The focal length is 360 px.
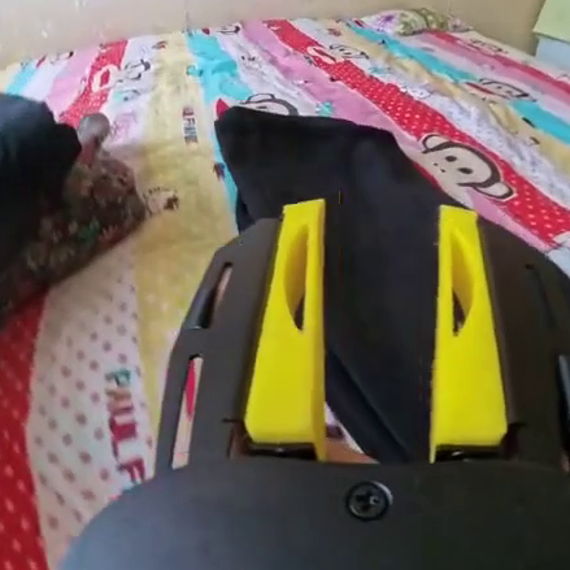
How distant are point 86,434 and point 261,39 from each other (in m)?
1.375

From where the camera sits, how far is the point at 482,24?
5.153 feet

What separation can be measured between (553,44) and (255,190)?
2.535 m

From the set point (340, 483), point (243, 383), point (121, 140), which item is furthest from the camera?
point (121, 140)

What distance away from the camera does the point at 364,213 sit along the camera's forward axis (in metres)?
0.410

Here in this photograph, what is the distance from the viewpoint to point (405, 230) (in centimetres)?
38.8

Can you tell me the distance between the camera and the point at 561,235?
1.254 feet

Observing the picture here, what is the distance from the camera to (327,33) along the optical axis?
122.5cm

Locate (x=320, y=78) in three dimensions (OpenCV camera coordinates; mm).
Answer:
(73, -547, 877)

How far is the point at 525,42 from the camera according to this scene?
1707 millimetres

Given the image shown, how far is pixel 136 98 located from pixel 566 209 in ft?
2.980

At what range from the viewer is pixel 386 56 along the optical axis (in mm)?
1010

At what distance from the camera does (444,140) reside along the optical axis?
1.925 feet

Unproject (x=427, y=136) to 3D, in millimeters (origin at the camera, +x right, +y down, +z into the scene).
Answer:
(259, -274, 603)

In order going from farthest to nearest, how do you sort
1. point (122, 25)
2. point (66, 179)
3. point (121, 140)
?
point (122, 25), point (121, 140), point (66, 179)

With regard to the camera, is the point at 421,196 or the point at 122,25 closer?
the point at 421,196

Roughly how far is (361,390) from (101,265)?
31.9cm

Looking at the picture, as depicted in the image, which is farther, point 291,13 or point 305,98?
point 291,13

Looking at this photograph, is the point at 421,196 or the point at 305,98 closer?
the point at 421,196

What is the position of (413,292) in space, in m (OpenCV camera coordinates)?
(0.120, 0.009, 0.333)

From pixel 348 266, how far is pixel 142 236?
255mm

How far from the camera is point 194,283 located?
15.22 inches

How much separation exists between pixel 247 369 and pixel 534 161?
0.678 m
